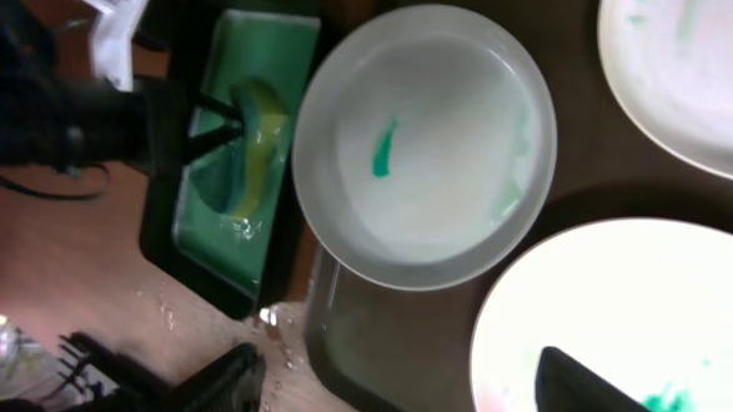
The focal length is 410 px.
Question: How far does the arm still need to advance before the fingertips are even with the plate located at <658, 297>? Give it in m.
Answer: 0.114

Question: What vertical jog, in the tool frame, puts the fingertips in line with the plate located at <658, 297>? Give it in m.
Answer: 0.063 down

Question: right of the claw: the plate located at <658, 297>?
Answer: Yep.

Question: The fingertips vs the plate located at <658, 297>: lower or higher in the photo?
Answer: Lower.

